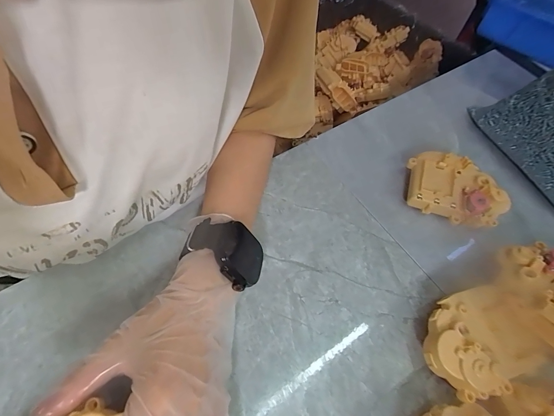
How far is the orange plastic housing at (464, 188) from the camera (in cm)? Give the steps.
Opposite edges: (406, 167), (511, 202)
Actual span ≈ 12.0 cm
Apparent span = √((511 - 406)² + (202 - 167)²) = 111 px
Focal length ≈ 300 px
Distance from the camera = focal length · actual span / apparent span = 300 · 12.0 / 111 = 32.4 cm
